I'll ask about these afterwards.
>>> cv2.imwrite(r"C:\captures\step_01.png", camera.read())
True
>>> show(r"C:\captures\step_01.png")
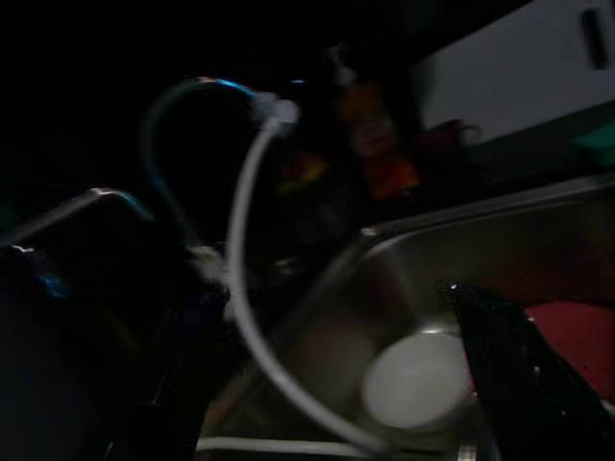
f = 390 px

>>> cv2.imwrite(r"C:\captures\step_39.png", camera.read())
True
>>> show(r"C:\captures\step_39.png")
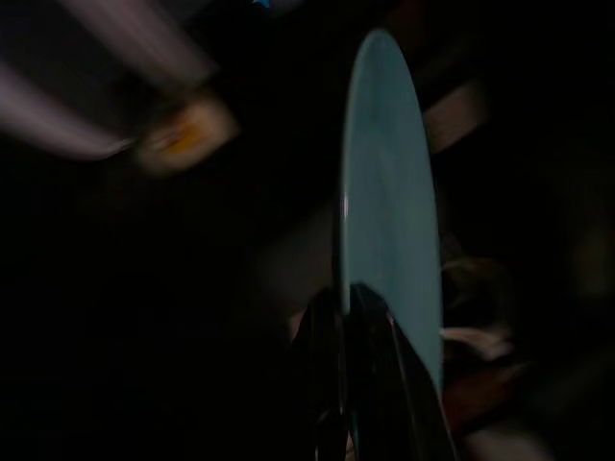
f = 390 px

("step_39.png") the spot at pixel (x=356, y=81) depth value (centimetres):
12.2
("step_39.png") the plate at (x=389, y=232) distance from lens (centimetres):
20.4
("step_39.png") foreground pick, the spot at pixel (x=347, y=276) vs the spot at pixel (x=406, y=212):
spot at pixel (x=347, y=276)
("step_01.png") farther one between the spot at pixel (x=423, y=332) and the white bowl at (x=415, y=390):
spot at pixel (x=423, y=332)
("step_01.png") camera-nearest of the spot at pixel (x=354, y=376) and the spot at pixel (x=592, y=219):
spot at pixel (x=592, y=219)
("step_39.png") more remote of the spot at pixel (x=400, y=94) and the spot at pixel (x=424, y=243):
spot at pixel (x=424, y=243)
